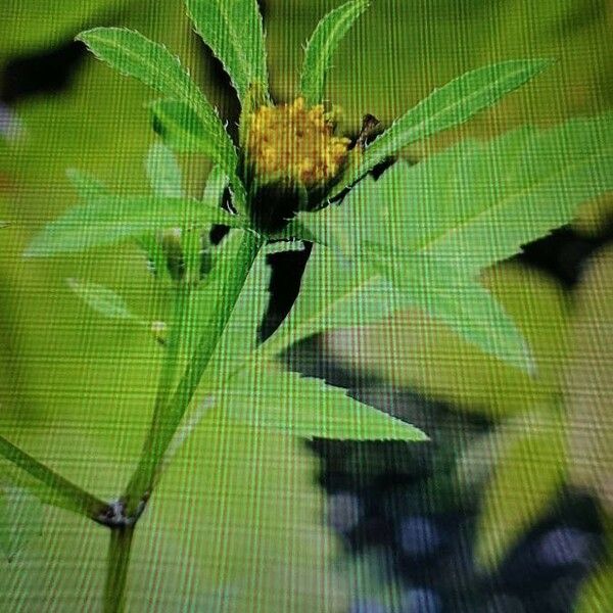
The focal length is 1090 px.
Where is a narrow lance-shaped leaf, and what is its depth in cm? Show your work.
Pixel: (123, 223)
Opposite edges: (33, 239), (237, 217)
Apparent size = sqrt((237 - 33)^2 + (239 - 217)^2) = 205 px
Actual size: about 2.0 cm
Distance = focal length * actual size / apparent size = 1090 * 2.0 / 205 = 10.6 cm
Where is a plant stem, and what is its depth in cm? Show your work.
Pixel: (194, 370)
Opposite edges: (127, 513), (253, 233)
Apparent size = sqrt((253 - 127)^2 + (513 - 233)^2) = 307 px
Actual size: about 2.8 cm
Distance = focal length * actual size / apparent size = 1090 * 2.8 / 307 = 9.9 cm
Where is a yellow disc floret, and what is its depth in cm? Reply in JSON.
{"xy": [294, 144], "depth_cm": 10.5}
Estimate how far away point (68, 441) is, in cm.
9.8
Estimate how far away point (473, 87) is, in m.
0.110
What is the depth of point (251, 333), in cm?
10.2
